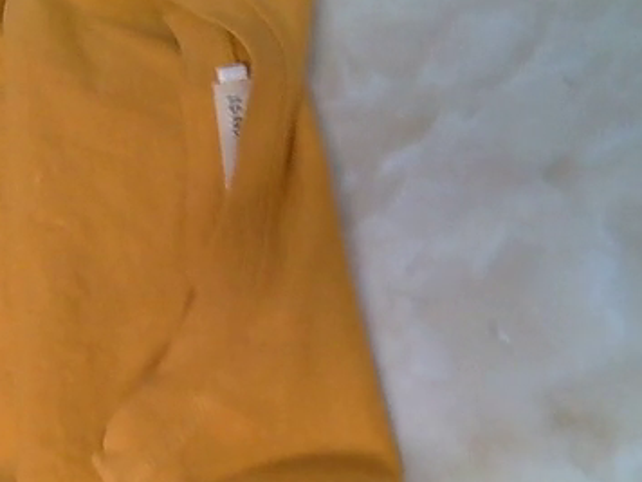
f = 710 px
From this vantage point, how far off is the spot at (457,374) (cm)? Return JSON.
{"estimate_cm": 24.1}
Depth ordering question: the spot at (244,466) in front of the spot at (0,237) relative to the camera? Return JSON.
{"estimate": true}
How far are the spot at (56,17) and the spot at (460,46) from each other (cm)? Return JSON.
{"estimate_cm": 15.9}
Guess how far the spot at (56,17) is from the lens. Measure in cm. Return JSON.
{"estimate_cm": 28.5}
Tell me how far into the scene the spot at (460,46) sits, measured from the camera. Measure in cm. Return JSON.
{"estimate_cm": 26.8}
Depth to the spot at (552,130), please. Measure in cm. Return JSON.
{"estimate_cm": 25.6}
